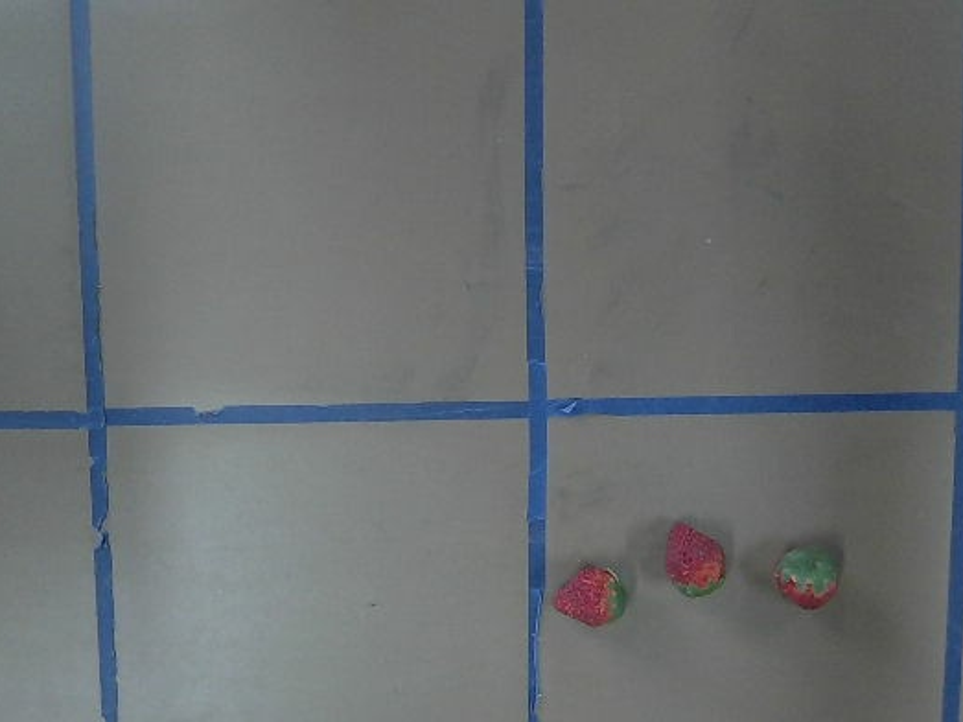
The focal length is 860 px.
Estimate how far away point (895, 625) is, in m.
0.481
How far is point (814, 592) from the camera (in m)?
0.450
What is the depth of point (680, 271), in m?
0.462
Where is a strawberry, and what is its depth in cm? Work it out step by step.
Location: (591, 597)
Edge pixels: (574, 618), (617, 575)
Size in the image = √((617 - 574)² + (618 - 575)²) = 61 px
Actual size ≈ 3.3 cm
Depth = focal length · actual size / size in the image = 860 · 3.3 / 61 = 46.5 cm
